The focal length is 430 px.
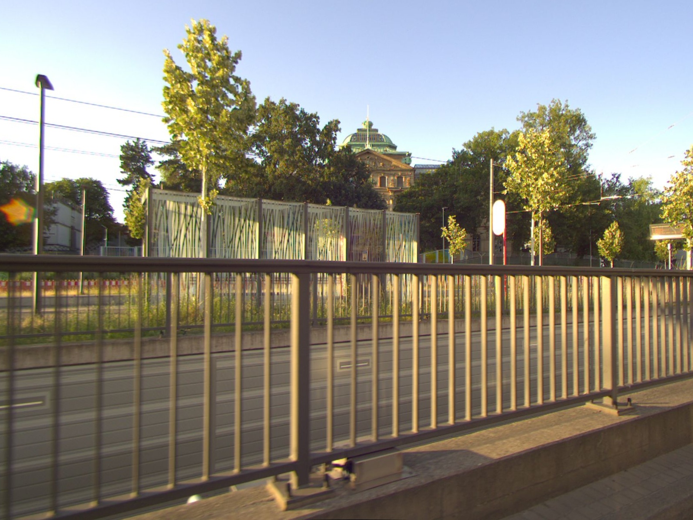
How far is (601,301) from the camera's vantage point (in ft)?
10.2

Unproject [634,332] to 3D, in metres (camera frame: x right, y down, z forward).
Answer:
(2.35, 0.57, 3.41)

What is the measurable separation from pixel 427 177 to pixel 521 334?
178 ft

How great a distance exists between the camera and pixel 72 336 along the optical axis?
6387 mm

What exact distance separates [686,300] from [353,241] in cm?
865

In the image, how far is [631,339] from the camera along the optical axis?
3.28 metres

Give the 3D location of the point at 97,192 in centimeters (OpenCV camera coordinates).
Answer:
(-4461, -1165, 7771)

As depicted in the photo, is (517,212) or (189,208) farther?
(517,212)

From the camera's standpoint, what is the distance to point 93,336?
20.1ft

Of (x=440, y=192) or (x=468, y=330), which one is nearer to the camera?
(x=468, y=330)

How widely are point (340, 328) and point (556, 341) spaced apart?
6430 millimetres

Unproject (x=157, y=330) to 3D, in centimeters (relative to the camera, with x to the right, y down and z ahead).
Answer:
(-288, 103, 657)

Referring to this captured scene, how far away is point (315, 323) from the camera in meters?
7.69

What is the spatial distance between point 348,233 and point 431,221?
48.6 metres

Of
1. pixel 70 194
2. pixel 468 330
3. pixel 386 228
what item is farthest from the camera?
pixel 70 194

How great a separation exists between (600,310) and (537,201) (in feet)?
37.1

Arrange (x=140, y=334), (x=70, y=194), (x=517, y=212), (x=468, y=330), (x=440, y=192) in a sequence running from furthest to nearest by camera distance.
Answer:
(x=70, y=194)
(x=440, y=192)
(x=517, y=212)
(x=468, y=330)
(x=140, y=334)

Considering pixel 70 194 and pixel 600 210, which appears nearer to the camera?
pixel 600 210

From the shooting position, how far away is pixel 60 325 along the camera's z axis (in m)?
6.32

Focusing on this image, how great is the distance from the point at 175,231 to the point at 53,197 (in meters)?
53.1

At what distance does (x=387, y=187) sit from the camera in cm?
7800

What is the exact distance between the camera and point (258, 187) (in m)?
49.0

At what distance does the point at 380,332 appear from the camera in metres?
8.30
